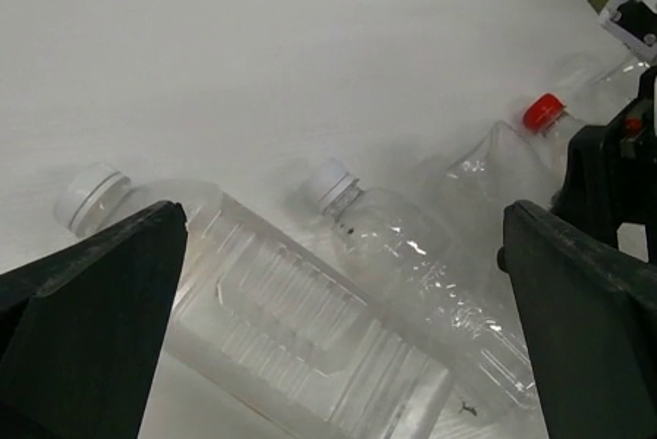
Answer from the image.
**Question:** Give the lateral move that would center the gripper on the bottle seen at (267, 322). In millimeters, please.
**Answer:** Left by 44 mm.

**Question:** how far till the fingertips are even with the bottle seen at (267, 322)
In millimeters, please.
**Answer:** About 31 mm.

